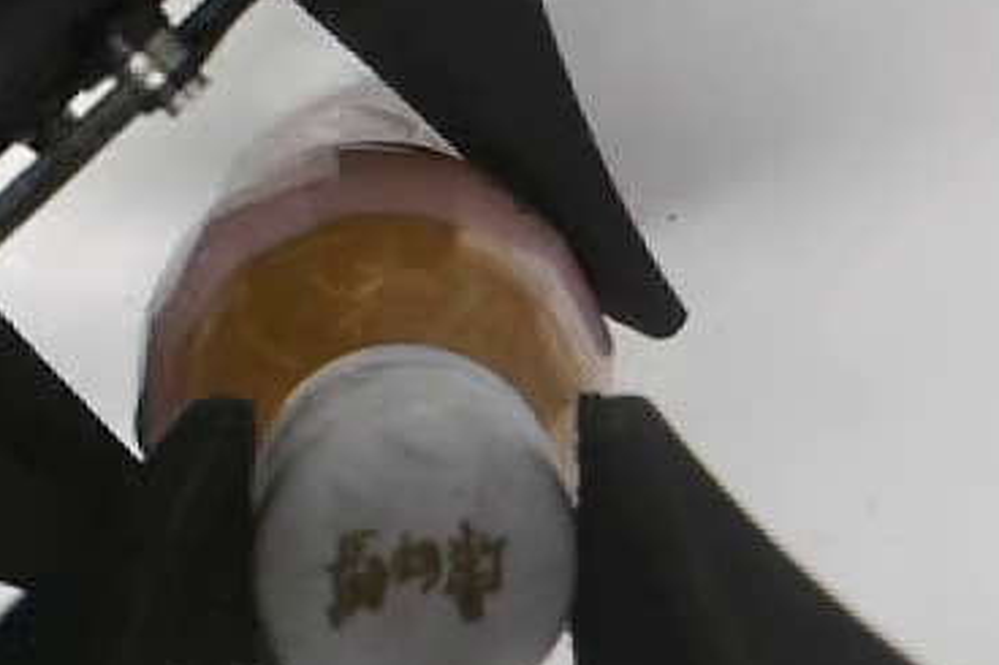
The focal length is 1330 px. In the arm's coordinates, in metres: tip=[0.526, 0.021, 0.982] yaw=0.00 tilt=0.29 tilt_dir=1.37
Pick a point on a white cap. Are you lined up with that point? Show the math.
White cap: pixel (413, 565)
Going straight down, the gripper lands at: (419, 498)
Error right in the image ≈ -0.001 m
Error up in the image ≈ -0.004 m
Image right, in the arm's axes = (cos(yaw), sin(yaw)) = (cos(0.00), sin(0.00)) = (1.000, 0.000)
Image up, in the arm's axes = (-sin(yaw), cos(yaw)) = (0.000, 1.000)
Move = error right · image right + error up · image up = -0.001 · (1.000, 0.000) + (-0.004) · (0.000, 1.000) = (-0.001, -0.004) m
New position = tip + move = (0.526, 0.021) + (-0.001, -0.004) = (0.525, 0.017) m
Distance to move = √((-0.001)² + (-0.004)²) = 0.004 m
Lined up (within 0.02 m)? 0.004 < 0.02, so yes
